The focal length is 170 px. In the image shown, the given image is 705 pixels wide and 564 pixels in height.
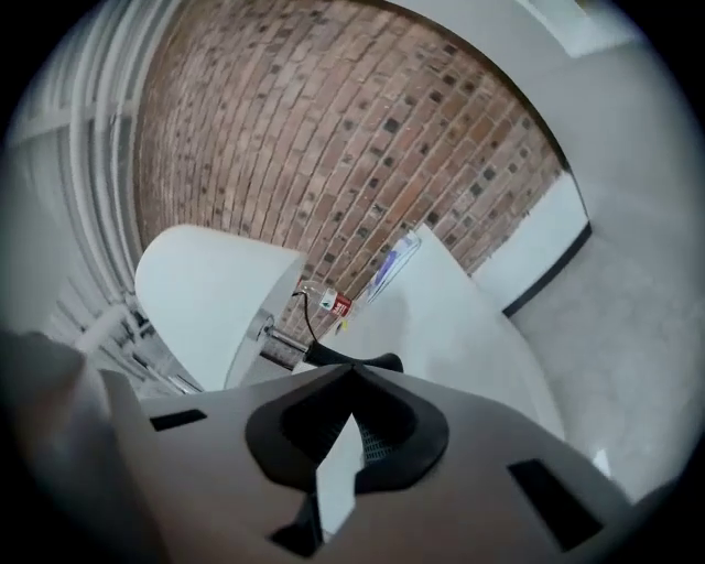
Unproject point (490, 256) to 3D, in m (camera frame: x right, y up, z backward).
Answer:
(0.570, 0.109, -0.574)

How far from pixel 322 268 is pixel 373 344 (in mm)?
470

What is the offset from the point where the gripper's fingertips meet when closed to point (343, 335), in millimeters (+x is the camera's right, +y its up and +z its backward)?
(-29, -126, -438)

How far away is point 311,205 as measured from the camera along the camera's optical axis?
57.7 cm

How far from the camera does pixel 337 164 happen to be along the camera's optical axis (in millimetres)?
485

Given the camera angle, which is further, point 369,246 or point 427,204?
point 369,246

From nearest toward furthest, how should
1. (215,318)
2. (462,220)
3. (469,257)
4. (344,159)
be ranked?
(215,318) < (344,159) < (462,220) < (469,257)

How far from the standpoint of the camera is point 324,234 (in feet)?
2.086

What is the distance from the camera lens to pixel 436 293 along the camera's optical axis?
0.812ft

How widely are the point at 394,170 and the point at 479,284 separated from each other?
54.0 centimetres

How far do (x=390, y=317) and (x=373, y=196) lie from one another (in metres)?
0.418

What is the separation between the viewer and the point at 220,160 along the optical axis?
19.01 inches

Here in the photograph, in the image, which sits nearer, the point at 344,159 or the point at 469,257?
the point at 344,159

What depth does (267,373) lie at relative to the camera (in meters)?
1.135

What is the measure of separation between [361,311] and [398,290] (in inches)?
6.76

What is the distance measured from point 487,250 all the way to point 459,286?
553 mm

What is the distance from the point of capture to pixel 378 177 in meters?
0.496

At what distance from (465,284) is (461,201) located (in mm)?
468

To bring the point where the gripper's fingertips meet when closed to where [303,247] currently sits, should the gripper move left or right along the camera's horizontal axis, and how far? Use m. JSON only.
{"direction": "left", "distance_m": 0.207}

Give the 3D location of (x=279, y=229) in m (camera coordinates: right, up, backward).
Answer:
(-0.313, 0.221, -0.646)

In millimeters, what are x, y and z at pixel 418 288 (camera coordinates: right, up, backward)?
(121, -11, -302)

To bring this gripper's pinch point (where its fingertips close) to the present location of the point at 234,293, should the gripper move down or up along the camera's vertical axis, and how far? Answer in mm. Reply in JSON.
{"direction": "up", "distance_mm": 44}

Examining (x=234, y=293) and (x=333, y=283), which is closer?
(x=234, y=293)

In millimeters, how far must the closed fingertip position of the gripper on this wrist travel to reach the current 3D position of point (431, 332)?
161

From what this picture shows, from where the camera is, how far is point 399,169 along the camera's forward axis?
0.470m

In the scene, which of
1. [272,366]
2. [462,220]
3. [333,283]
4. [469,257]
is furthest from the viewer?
[272,366]

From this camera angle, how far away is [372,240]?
62.6 centimetres
